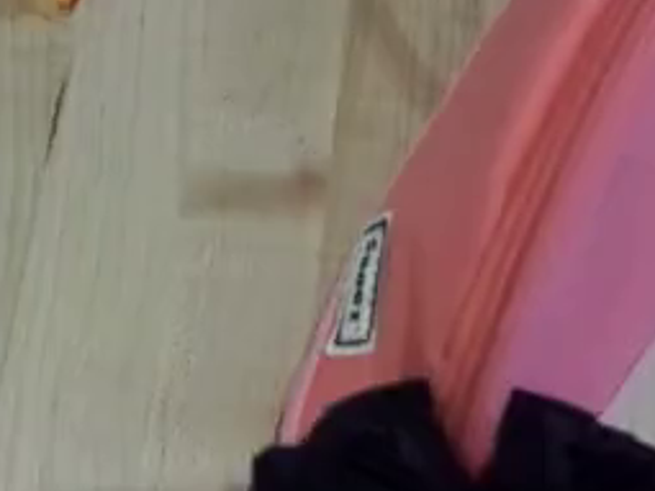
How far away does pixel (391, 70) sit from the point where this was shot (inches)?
12.6
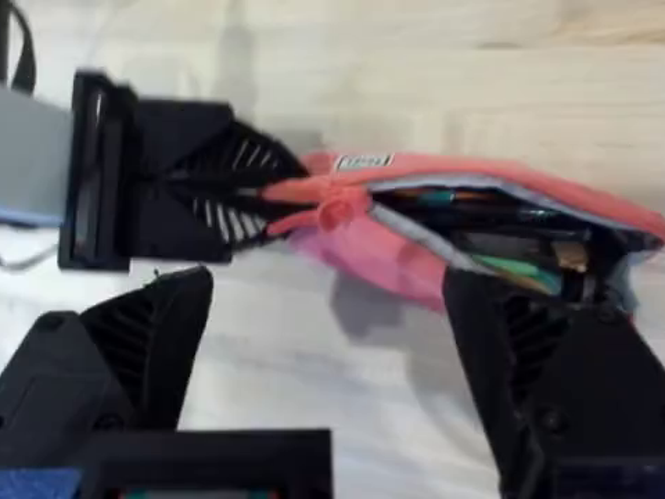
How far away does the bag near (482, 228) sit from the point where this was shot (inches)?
11.5
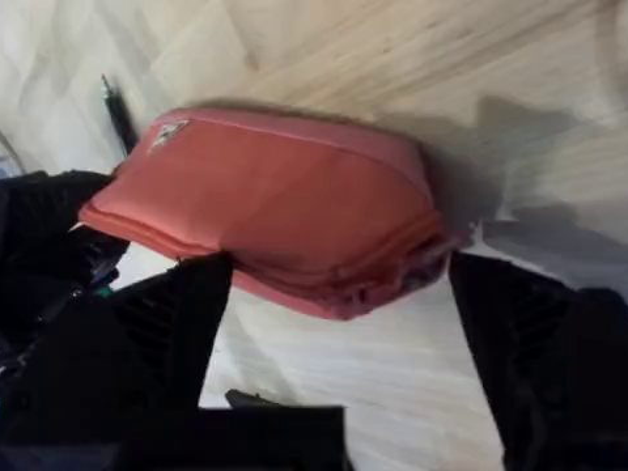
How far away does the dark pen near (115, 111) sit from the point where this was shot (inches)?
16.1
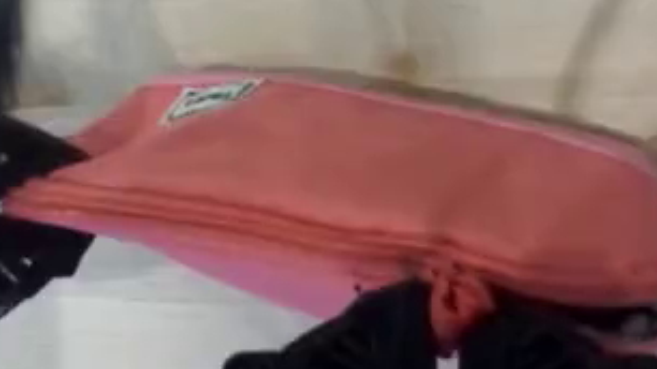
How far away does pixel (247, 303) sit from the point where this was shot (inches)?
13.9
